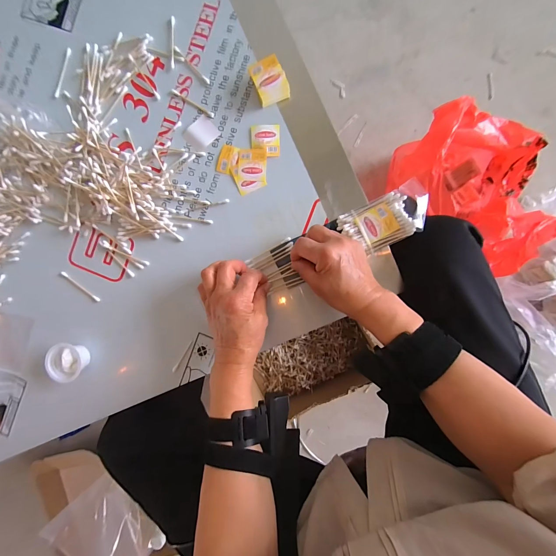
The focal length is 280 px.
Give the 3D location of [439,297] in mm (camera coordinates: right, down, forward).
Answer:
(191, 23, 330)

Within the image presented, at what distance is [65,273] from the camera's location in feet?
1.37

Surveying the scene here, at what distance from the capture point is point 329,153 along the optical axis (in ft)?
1.24

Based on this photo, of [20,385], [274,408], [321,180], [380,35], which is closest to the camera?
[274,408]

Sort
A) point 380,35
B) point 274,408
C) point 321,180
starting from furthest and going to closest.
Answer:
point 380,35 > point 321,180 > point 274,408

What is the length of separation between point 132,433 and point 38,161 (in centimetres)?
41.7

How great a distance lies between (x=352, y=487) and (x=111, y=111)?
576 millimetres

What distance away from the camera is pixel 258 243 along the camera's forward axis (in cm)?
39.3

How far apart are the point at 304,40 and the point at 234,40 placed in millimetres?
586

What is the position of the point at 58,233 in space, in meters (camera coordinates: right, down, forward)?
(-0.325, -0.066, 0.413)

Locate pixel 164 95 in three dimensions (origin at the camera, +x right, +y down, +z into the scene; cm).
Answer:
(-16.3, -26.2, 40.0)

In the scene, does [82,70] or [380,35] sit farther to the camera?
[380,35]

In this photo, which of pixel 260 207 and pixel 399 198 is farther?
pixel 260 207

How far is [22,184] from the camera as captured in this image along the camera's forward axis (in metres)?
0.42

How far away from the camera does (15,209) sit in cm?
41.4

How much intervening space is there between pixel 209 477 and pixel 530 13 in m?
1.31

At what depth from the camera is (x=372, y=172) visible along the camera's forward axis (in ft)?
2.66

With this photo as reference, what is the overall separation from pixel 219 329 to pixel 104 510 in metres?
0.83

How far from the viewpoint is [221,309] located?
32.6 centimetres

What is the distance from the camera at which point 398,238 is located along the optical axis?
0.36 metres

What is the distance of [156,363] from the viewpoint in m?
0.41

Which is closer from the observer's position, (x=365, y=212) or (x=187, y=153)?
(x=365, y=212)

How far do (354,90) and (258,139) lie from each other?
619mm
